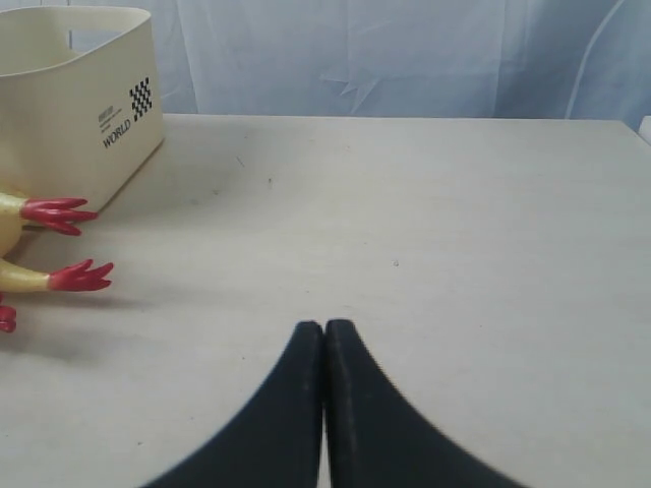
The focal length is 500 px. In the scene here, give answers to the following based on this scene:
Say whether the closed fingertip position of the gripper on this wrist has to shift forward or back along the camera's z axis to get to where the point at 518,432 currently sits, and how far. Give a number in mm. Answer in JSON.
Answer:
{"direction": "forward", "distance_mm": 168}

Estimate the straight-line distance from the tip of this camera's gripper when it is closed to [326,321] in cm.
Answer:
23.7

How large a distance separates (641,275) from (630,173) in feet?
0.579

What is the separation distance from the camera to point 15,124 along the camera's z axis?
39.0cm

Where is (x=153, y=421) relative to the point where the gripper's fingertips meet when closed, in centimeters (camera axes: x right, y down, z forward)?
(-10.1, 8.2, 17.5)

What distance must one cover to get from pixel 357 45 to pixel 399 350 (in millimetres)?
514

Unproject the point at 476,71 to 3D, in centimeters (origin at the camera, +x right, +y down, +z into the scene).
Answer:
(21.5, -21.2, 70.9)

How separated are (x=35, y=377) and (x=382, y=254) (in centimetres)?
26.3

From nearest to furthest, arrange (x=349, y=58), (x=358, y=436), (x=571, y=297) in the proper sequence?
(x=358, y=436), (x=571, y=297), (x=349, y=58)

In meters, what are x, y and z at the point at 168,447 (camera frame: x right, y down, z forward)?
(-0.087, 0.126, 0.282)

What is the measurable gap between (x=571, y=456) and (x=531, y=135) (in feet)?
1.378

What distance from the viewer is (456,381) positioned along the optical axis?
0.316 meters

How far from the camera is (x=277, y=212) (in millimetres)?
476

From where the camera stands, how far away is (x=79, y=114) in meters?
0.418

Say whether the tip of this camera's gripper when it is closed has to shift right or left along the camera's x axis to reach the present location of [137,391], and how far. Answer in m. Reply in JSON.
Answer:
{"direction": "left", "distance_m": 0.116}

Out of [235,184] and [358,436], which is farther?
[235,184]

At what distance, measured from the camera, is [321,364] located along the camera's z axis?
95 mm

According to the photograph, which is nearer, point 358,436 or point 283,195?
point 358,436

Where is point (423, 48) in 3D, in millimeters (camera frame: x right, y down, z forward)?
(140, -245, 708)

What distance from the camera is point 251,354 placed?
334mm

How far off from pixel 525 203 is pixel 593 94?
1.029ft

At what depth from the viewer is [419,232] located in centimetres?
44.7

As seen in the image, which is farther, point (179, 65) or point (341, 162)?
point (179, 65)

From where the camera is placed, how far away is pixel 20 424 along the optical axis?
0.966ft

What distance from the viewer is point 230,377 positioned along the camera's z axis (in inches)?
12.57

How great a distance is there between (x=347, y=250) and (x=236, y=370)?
0.146 meters

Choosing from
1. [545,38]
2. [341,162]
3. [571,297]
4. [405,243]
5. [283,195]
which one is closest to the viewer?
[571,297]
